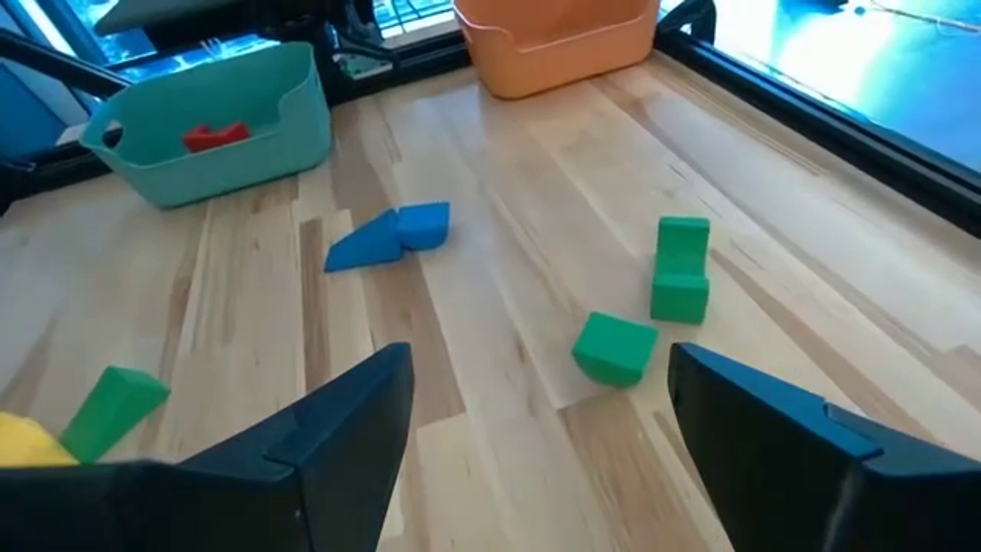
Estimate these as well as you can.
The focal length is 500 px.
Q: Edge to edge, how wide is the green block near (127, 393) in inches? Just the number.
A: 1.3
Q: Exceeds 2 in in width: the small cube near (679, 293)? Write 1 for yes and 0 for no.
A: 0
Q: How far are the small cube near (679, 293) and the blue block near (370, 246) from each other in inches? Just the number.
A: 8.5
